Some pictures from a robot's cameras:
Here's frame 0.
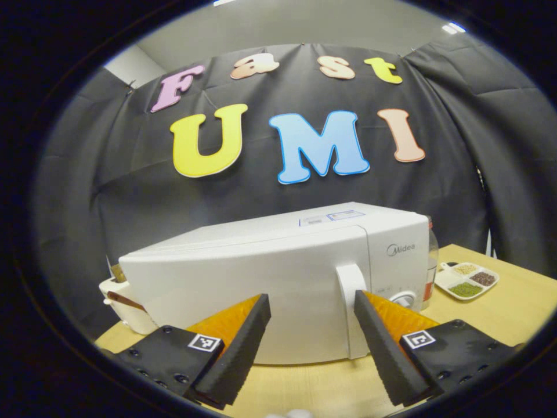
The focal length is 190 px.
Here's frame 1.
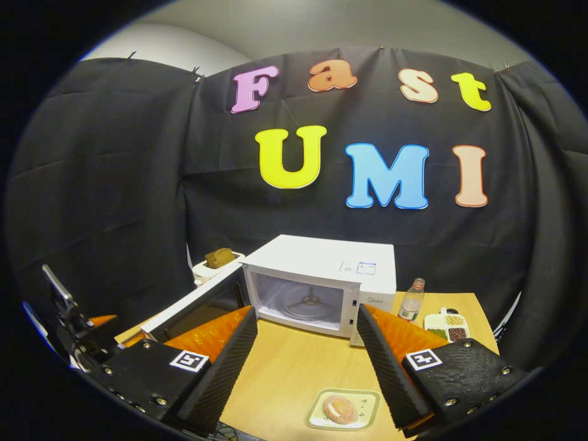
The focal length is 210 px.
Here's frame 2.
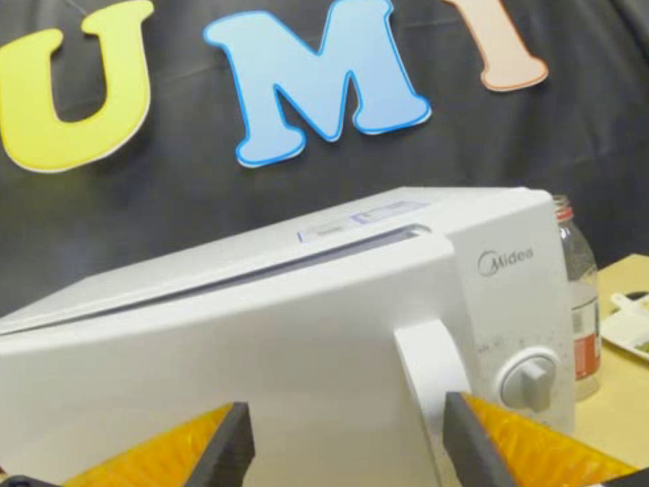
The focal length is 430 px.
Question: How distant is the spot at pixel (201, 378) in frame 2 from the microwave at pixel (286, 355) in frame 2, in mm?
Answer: 42 millimeters

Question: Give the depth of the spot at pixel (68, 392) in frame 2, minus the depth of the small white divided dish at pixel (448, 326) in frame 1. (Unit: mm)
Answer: -233 millimeters

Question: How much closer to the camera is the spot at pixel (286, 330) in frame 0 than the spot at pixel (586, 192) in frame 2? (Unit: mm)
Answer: 558 millimeters

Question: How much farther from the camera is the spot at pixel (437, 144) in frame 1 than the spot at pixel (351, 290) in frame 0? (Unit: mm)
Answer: 493 millimeters

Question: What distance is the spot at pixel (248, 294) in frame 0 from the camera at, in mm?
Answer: 176 millimeters

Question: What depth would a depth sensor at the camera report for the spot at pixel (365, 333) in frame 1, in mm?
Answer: 113 millimeters

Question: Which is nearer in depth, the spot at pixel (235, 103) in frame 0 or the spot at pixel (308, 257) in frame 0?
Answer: The spot at pixel (308, 257) in frame 0

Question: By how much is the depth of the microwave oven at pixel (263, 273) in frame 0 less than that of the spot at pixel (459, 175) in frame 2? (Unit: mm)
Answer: 549 millimeters

